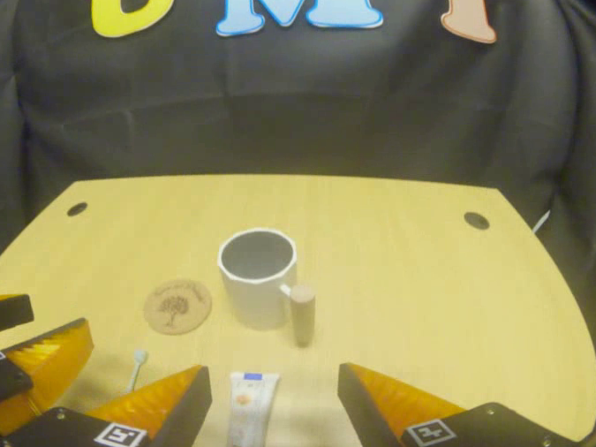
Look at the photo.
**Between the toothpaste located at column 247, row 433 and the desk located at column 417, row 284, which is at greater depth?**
desk

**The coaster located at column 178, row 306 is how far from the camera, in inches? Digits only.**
13.1

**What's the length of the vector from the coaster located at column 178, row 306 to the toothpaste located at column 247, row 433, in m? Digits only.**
0.203

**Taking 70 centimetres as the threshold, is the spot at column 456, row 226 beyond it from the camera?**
no

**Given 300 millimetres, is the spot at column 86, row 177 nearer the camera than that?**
no

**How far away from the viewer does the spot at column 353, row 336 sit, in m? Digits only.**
0.308

